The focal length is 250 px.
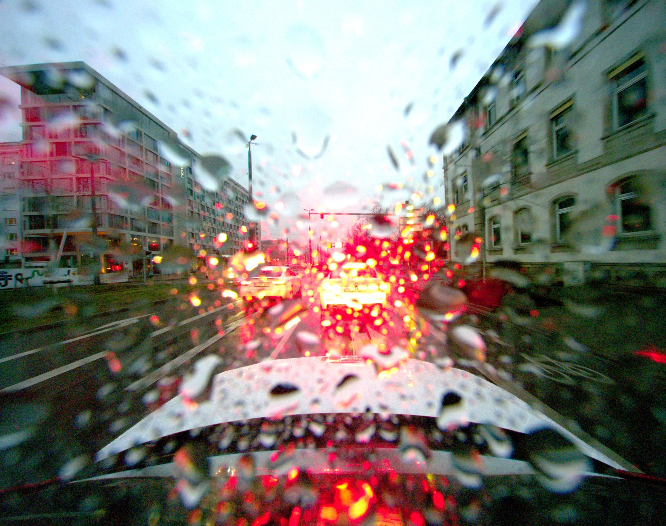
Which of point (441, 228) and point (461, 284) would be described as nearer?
point (461, 284)

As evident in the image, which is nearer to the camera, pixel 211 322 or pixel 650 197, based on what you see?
pixel 211 322

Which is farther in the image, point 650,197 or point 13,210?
point 13,210

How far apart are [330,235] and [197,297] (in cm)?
6236

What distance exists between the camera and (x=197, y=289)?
1384 cm

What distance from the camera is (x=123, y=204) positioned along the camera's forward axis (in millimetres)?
47001

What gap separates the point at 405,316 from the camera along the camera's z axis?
6127mm

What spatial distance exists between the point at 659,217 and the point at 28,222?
7354cm

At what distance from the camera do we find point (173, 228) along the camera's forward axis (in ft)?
199

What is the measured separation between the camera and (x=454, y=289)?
9922 millimetres

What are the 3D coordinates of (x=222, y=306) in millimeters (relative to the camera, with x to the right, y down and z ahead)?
(-3999, 1549, 8646)

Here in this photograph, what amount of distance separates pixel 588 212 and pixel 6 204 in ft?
275

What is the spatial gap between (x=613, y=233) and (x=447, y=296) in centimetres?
599

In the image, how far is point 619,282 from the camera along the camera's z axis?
863 cm

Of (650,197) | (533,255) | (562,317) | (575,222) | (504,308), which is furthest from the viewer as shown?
(533,255)

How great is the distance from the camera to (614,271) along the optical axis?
8.75 m

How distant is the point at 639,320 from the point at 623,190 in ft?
20.1

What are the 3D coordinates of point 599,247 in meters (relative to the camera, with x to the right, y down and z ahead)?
(9.73, -0.51, 9.26)

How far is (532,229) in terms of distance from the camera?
12462 millimetres

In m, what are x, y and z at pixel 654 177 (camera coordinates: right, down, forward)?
(9.58, -2.50, 7.54)

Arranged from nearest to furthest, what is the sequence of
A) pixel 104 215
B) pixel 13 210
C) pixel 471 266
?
pixel 471 266
pixel 104 215
pixel 13 210

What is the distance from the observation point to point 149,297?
1139cm

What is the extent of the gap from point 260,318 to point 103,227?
51719 mm
